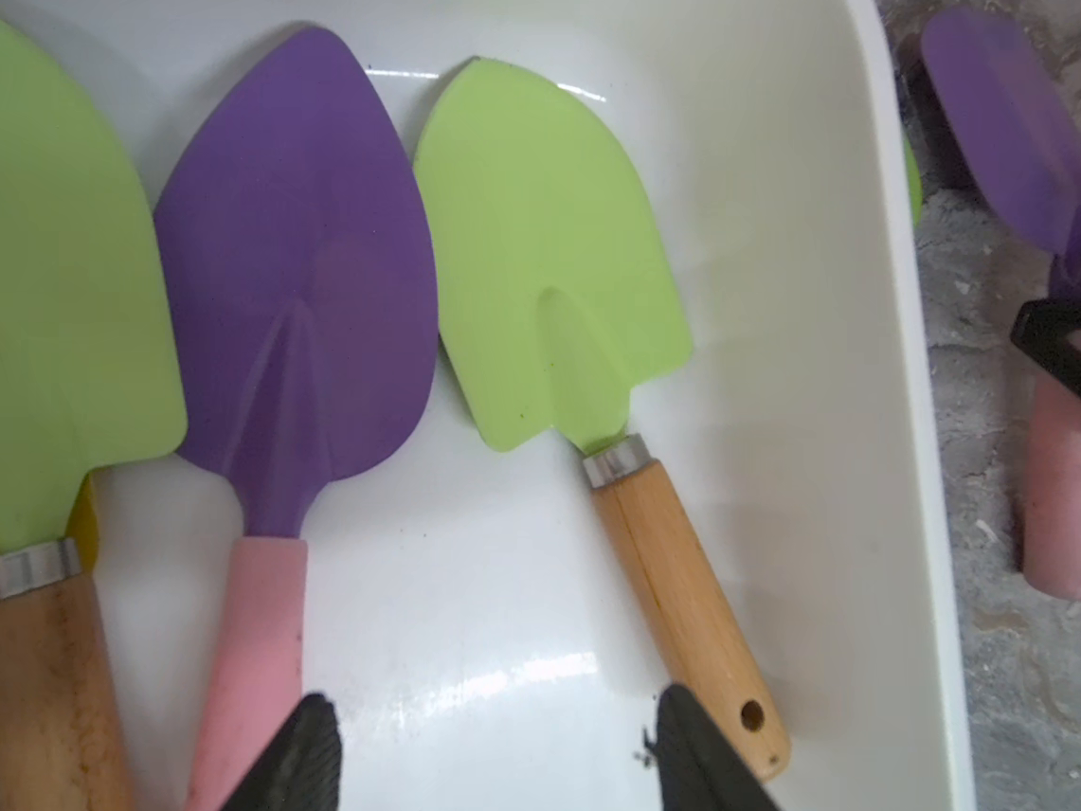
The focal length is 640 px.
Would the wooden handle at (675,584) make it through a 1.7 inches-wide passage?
yes
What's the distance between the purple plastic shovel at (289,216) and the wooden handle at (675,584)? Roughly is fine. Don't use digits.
five inches
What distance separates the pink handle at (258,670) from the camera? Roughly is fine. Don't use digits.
five inches
